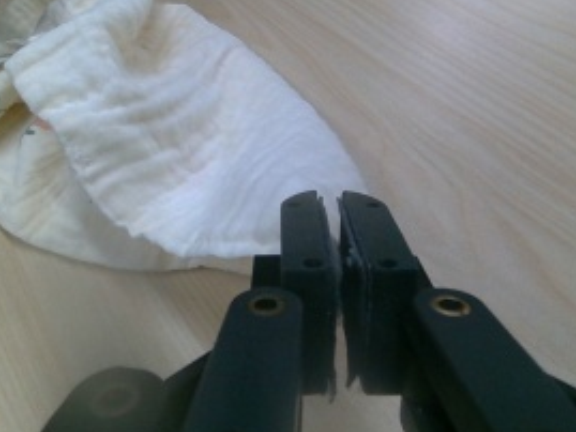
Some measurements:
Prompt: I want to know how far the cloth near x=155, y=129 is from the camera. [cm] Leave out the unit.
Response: 16.4

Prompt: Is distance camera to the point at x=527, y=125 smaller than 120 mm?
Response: No.

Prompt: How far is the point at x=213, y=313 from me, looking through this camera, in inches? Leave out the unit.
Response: 6.4

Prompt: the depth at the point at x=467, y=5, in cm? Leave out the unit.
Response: 24.5

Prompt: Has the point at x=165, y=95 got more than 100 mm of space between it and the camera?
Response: Yes.

